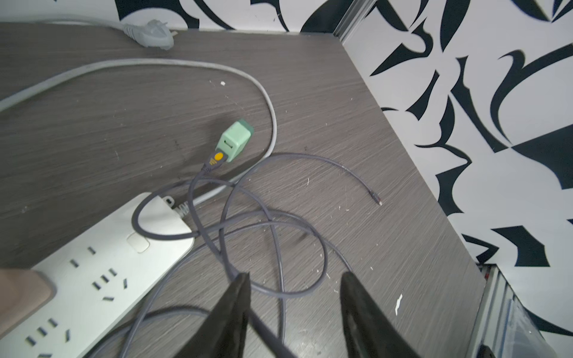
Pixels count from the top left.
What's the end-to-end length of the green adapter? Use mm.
47
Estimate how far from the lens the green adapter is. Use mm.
245
